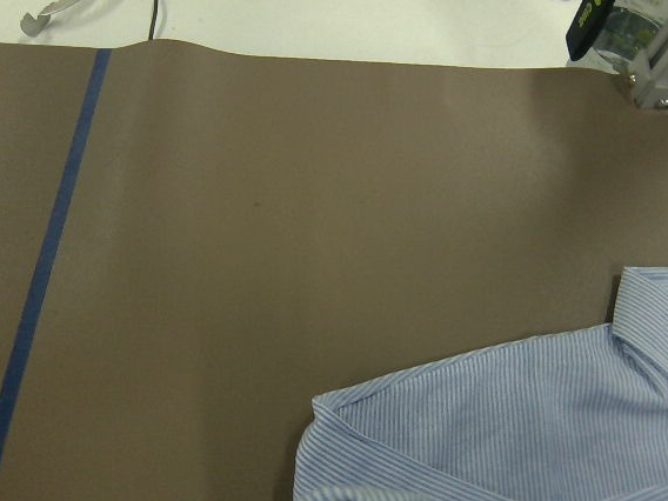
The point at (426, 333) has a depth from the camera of 31.0 cm.
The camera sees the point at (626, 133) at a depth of 36.3 cm.
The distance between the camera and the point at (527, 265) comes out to 32.6 cm.
